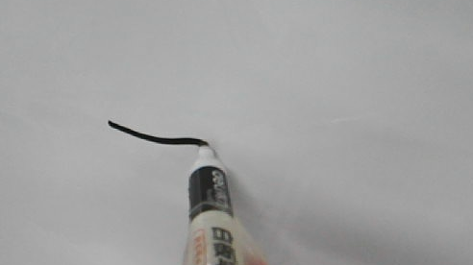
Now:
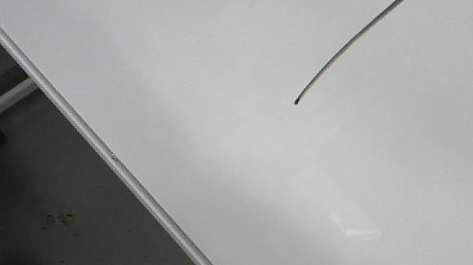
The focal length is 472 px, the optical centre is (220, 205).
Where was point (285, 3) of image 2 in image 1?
[83, 228]
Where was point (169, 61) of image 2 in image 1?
out of view
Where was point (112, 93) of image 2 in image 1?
out of view
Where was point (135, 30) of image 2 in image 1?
out of view
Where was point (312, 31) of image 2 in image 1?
[121, 249]
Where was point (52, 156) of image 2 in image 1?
out of view
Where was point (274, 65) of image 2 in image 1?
out of view
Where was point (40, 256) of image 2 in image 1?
out of view
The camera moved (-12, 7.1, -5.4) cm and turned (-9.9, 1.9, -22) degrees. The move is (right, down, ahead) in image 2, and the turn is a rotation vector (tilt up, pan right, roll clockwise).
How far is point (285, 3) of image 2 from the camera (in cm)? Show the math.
In image 1: (83, 228)
Lens distortion: small
Corrected for the turn = (83, 228) rotated by (9.9, -1.9, 22) degrees = (81, 90)
Parallax in x = 81 - 285 = -204 px
Pixels from centre = 81 - 220 = -139 px
Depth = (focal length × move right - pixels from centre × move ahead) / parallax = (472 × (-12) - (-139) × (-5.4)) / (-204) = (-5664 - 750.6) / (-204) = -6414.6 / (-204) = 31.4 cm
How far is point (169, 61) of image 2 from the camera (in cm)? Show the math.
In image 1: out of view, so can't triangulate
Estimated depth ≈ 39.5 cm
